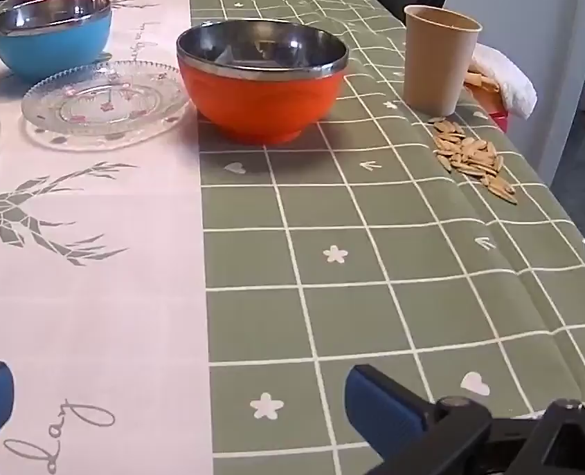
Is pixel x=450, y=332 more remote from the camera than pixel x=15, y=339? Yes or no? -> Yes.
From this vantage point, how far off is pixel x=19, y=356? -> 0.213 m.
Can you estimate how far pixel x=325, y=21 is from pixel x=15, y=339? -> 0.591 m.
